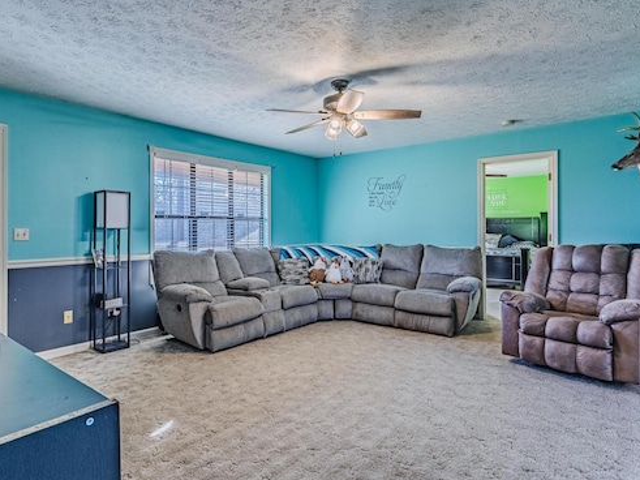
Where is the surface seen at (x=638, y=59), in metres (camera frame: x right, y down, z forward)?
(2.30, -1.31, 3.00)

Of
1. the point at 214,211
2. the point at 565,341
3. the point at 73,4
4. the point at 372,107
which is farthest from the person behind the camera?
the point at 214,211

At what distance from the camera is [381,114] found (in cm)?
332

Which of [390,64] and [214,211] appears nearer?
[390,64]

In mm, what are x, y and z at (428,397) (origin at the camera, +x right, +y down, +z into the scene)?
(757, 1101, 2961)

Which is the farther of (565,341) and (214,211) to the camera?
(214,211)

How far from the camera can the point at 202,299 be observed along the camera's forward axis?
154 inches

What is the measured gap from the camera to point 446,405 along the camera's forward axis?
2.83m

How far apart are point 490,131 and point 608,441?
12.3 feet

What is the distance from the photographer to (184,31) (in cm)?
250

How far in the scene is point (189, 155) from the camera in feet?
16.4

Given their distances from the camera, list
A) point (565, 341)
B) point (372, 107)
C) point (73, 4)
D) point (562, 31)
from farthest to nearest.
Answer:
point (372, 107)
point (565, 341)
point (562, 31)
point (73, 4)

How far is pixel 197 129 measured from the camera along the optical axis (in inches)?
197

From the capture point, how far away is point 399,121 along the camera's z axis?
4.63 m

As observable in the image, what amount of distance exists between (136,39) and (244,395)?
251 cm

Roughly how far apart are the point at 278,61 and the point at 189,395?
8.15ft

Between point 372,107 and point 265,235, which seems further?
point 265,235

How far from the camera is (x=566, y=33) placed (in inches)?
102

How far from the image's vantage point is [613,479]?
6.68 ft

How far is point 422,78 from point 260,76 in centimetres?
132

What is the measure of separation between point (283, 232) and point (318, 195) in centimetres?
107

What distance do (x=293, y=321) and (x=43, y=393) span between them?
3.80 m

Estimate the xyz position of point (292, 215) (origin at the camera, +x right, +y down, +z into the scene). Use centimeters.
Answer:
(-44, -39, 654)
